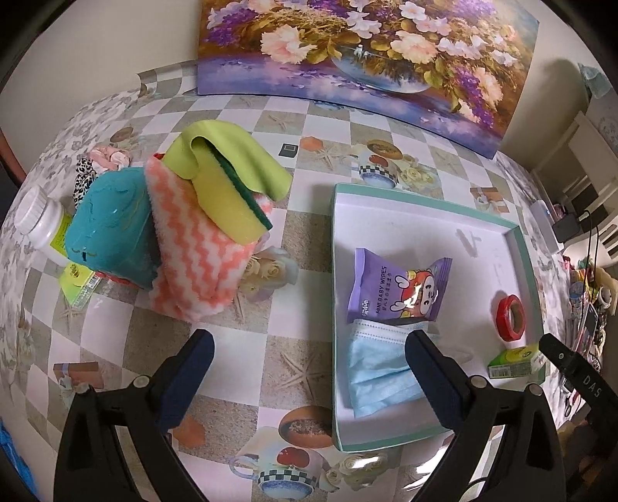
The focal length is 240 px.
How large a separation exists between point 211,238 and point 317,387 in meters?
0.14

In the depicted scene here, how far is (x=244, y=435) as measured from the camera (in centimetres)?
15.0

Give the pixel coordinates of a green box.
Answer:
(516, 361)

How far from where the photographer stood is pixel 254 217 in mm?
158

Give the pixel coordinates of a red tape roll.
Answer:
(511,317)

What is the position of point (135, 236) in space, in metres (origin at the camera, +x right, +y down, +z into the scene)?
(-0.111, -0.018, 0.122)

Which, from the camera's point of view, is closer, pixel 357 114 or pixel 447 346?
pixel 447 346

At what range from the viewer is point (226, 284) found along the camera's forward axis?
0.601 ft

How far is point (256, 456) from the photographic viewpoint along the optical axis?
0.14 meters

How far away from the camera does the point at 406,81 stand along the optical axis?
0.27m

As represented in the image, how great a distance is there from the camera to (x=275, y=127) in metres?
0.28

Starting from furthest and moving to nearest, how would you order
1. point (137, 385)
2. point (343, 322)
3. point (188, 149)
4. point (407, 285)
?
1. point (343, 322)
2. point (407, 285)
3. point (188, 149)
4. point (137, 385)

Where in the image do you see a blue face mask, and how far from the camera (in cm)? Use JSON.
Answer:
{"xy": [382, 367], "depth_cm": 16.1}

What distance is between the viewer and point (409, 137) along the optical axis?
31.4cm

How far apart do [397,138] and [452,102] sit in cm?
14.6

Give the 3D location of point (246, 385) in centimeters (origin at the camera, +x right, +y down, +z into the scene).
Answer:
(-4.9, 9.6, 16.7)

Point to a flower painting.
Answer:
[367, 54]

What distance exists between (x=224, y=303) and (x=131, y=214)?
0.10 metres

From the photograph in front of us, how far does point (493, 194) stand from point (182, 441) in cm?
52.4

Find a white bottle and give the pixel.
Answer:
(41, 218)

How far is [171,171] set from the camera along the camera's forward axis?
13.8 cm

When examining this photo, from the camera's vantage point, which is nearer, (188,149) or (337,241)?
(188,149)

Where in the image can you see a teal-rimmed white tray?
(518,239)
